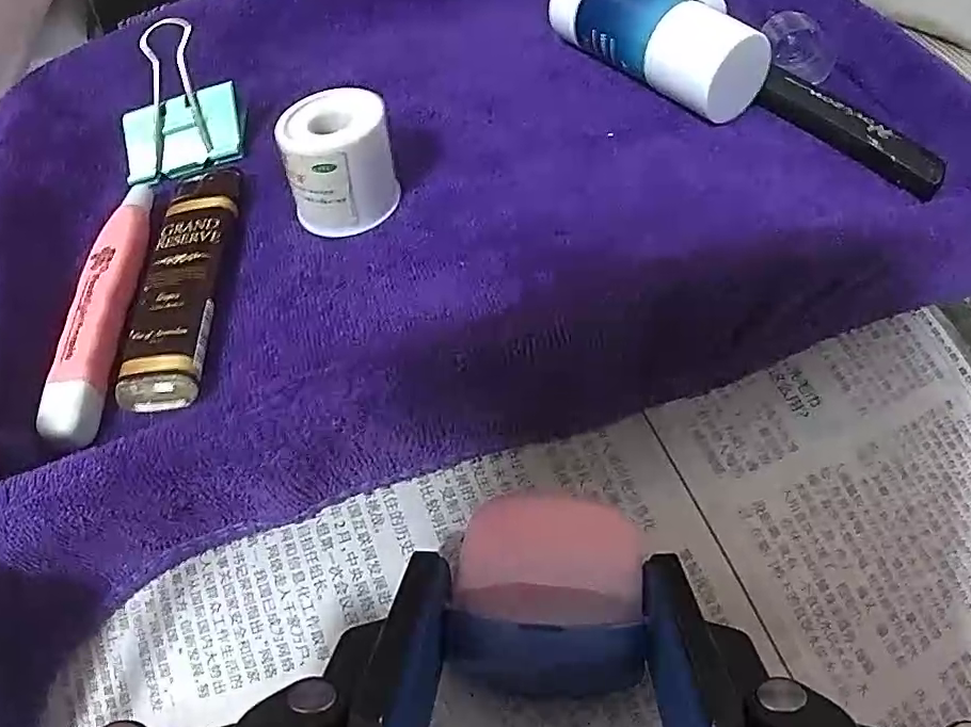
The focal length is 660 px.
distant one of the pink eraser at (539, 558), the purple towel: purple towel
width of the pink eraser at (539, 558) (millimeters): 32
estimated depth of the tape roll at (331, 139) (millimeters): 146
